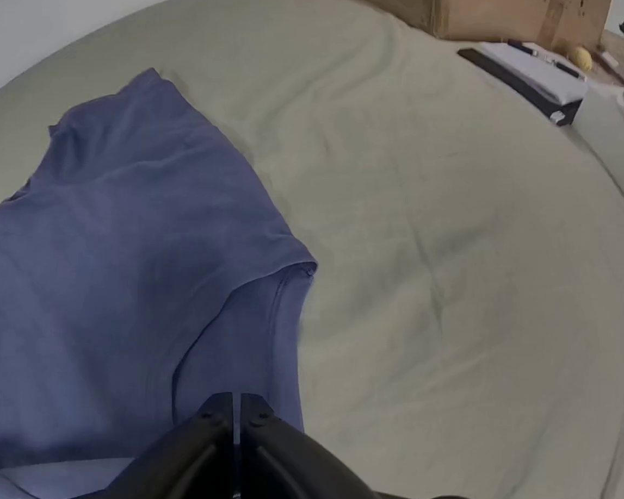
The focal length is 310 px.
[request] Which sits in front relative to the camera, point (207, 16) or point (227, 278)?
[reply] Point (227, 278)
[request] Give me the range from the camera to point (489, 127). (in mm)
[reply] Around 257 mm
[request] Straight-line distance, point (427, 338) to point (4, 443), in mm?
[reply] Around 291 mm
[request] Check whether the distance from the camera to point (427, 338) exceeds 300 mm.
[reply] No
